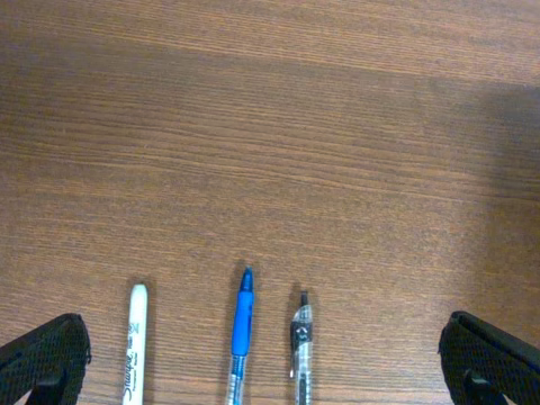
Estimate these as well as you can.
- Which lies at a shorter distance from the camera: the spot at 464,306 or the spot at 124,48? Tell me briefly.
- The spot at 464,306 is closest.
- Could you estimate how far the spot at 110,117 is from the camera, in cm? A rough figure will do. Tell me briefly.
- It's 28 cm away.
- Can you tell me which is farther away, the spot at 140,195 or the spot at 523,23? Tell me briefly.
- The farther one is the spot at 523,23.
